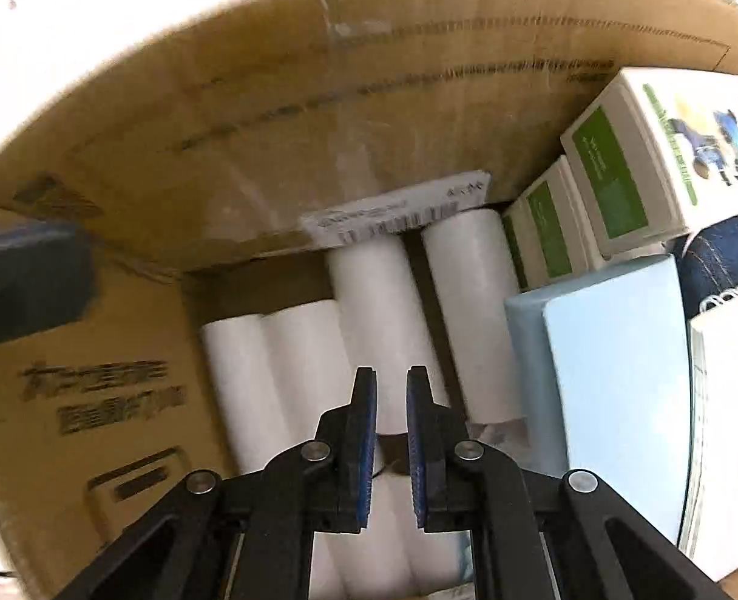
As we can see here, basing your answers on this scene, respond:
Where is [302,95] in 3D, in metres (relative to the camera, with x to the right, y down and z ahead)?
(-0.020, -0.058, 0.095)

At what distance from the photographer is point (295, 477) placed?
0.071 meters

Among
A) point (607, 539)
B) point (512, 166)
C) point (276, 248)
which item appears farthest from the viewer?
point (276, 248)

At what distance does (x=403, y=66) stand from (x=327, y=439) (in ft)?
0.339

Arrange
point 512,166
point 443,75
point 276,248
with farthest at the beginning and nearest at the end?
point 276,248, point 512,166, point 443,75

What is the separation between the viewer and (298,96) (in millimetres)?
95

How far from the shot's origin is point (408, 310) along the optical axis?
0.219m

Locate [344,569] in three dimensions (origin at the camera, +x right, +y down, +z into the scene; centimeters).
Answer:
(-1.9, 18.2, 20.5)

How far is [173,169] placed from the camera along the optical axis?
11.0 cm

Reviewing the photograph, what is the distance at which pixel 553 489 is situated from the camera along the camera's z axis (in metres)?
0.068

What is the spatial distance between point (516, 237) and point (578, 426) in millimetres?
117

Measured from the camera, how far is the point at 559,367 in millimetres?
120

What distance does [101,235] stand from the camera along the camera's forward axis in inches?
5.11

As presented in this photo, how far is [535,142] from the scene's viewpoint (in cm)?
14.0

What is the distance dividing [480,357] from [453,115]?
0.133m

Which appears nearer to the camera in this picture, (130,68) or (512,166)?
(130,68)

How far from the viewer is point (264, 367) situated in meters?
0.216

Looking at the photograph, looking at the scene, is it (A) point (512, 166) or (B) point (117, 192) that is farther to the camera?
(A) point (512, 166)

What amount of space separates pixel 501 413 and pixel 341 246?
0.428ft

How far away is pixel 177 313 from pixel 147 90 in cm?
13.7

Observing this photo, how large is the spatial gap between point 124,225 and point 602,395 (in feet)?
0.662

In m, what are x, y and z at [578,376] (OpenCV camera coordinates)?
(0.075, 0.029, 0.119)

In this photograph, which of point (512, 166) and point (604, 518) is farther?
point (512, 166)
